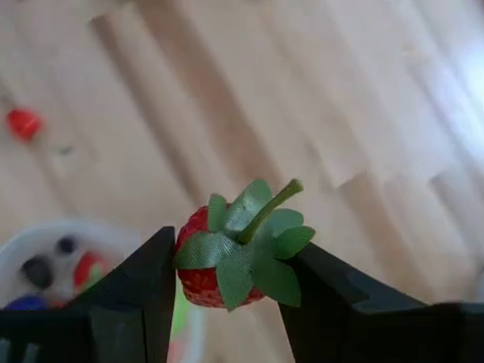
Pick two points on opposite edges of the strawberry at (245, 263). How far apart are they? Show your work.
Real span ≈ 3.0 cm
Edge pixels: (240, 195), (248, 303)
Span in pixels = √((248 - 240)² + (303 - 195)²) = 108 px
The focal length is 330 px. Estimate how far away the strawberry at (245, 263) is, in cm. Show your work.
Depth = focal length · real span / span in pixels = 330 · 3.0 / 108 = 9.2 cm
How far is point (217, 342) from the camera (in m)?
0.296
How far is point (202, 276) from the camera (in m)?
0.089
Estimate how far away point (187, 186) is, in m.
0.302
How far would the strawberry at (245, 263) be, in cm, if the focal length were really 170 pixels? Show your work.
Depth = focal length · real span / span in pixels = 170 · 3.0 / 108 = 4.7 cm
